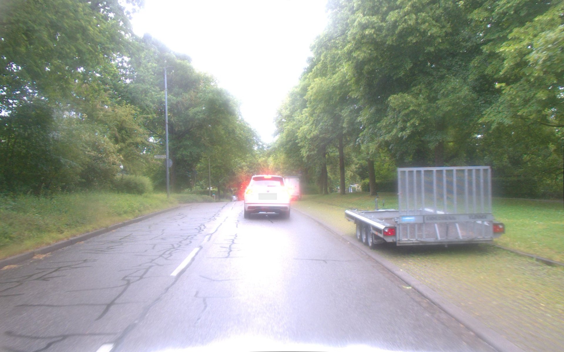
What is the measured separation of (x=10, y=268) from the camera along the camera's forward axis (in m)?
8.87

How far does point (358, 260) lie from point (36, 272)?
5.77 metres

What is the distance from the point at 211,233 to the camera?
13.4 meters

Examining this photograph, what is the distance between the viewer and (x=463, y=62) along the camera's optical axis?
2044 centimetres

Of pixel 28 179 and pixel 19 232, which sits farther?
pixel 28 179

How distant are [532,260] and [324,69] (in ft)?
77.4

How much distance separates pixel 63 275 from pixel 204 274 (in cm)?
247

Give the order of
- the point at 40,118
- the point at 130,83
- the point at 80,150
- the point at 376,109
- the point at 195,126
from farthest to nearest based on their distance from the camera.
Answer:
the point at 195,126 → the point at 130,83 → the point at 376,109 → the point at 80,150 → the point at 40,118

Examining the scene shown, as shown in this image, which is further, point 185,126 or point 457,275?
point 185,126

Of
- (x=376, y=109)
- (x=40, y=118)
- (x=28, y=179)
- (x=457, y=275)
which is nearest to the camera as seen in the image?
(x=457, y=275)

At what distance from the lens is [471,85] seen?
63.8 feet

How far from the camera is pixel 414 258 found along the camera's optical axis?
8725mm

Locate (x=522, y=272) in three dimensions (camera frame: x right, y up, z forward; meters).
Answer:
(3.60, -1.46, 7.25)

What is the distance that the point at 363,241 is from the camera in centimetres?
1113

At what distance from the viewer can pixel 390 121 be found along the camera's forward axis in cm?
2031

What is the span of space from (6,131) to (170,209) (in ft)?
39.7

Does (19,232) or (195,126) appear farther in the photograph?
(195,126)

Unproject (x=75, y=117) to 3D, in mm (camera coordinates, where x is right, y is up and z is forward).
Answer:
(-11207, 2836, 25157)

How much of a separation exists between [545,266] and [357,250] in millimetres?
3551

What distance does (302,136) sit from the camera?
92.9ft

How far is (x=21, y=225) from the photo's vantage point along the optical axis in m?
11.4

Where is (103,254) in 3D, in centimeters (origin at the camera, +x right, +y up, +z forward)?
(-394, -167, 1022)

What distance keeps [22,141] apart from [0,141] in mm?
1965
